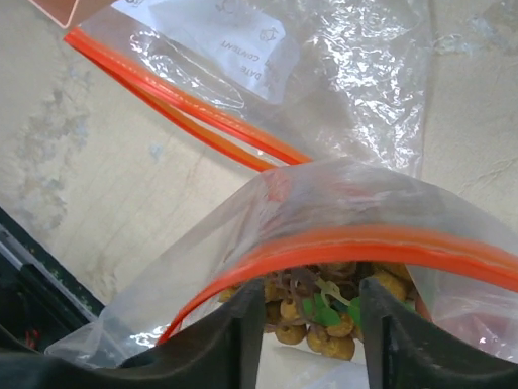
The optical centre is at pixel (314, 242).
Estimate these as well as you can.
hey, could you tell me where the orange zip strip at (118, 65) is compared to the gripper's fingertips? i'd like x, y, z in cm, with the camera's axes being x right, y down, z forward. (-12.2, -12.7, 9.6)
